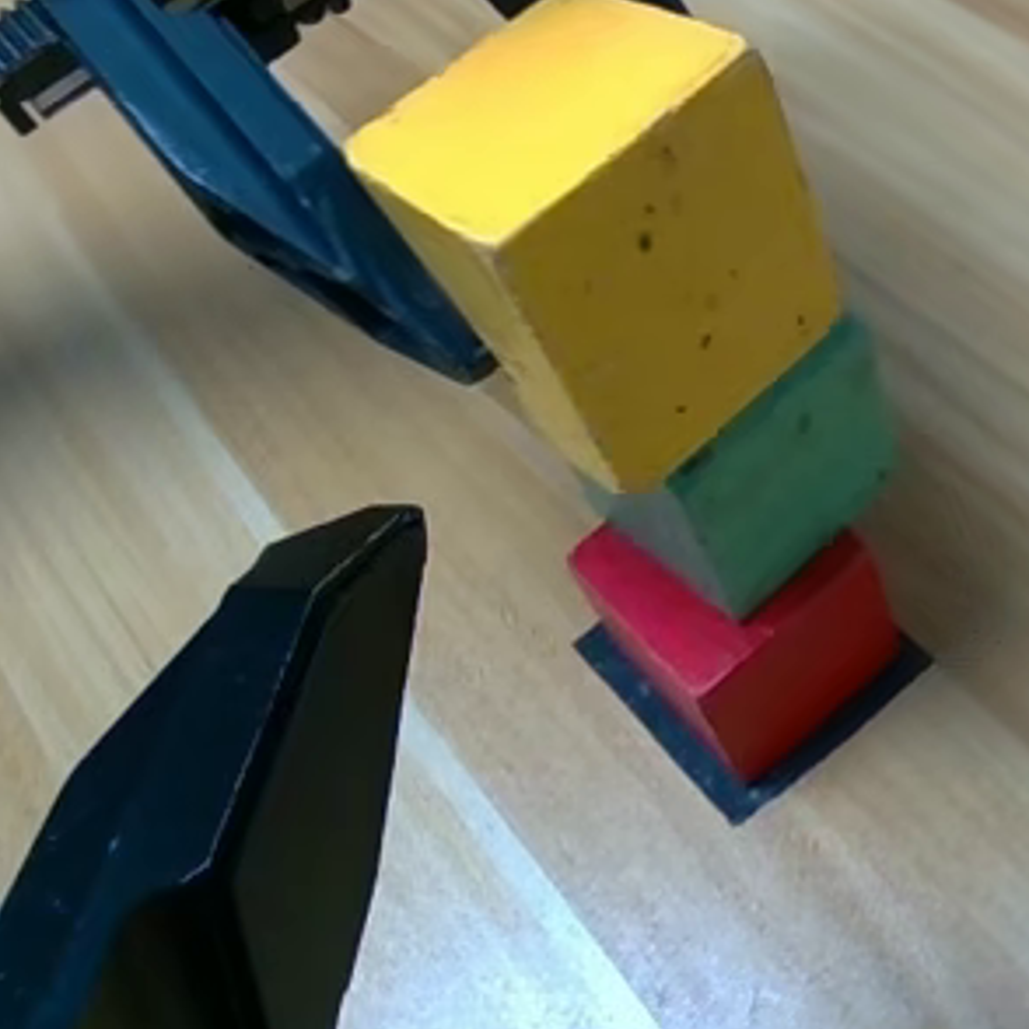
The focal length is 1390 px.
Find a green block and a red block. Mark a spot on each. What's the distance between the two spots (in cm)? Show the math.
Green block: at (789, 474), depth: about 21.6 cm
Red block: at (747, 649), depth: about 22.8 cm
Gap across the image: about 2.9 cm
Depth gap = 22.8 - 21.6 = 1.2 cm
Total distance = sqrt(gap across the image^2 + depth gap^2) = sqrt(2.9^2 + 1.2^2) = 3.1 cm
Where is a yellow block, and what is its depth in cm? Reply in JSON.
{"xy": [666, 271], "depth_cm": 17.1}
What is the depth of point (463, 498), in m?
0.31
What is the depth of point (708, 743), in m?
0.25
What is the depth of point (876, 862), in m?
0.24
